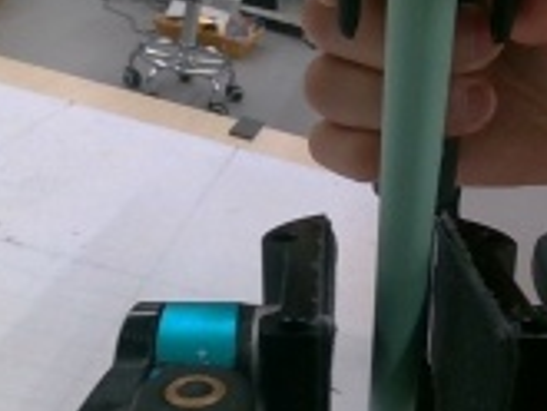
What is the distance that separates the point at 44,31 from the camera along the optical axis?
2792mm

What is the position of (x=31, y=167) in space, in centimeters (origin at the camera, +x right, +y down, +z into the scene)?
(-14.3, -2.2, 43.9)

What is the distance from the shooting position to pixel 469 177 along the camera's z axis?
24.3 centimetres

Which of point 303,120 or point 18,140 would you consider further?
point 303,120

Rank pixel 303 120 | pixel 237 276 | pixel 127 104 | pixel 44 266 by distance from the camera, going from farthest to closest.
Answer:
1. pixel 303 120
2. pixel 127 104
3. pixel 237 276
4. pixel 44 266

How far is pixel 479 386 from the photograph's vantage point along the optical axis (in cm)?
8.2

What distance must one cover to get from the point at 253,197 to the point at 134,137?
0.102m

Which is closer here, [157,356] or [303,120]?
[157,356]

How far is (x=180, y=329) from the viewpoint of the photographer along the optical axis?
0.280 feet

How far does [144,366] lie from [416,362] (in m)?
0.049

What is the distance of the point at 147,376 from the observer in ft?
0.266

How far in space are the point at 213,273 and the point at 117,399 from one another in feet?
0.983

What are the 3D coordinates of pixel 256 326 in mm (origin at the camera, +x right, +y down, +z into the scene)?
(-2, 14, 82)

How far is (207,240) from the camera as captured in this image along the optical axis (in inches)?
15.93

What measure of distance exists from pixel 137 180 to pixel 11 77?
0.686 ft

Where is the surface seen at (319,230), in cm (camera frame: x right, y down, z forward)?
(0.7, 0.4, 10.6)

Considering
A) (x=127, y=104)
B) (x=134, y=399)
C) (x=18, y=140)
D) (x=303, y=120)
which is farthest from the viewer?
(x=303, y=120)

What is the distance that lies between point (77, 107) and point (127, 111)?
0.057m

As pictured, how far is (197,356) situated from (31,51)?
8.761 ft

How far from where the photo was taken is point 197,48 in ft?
8.031

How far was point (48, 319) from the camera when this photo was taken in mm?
317

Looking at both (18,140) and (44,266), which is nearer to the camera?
(44,266)

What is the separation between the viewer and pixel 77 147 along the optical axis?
0.477m
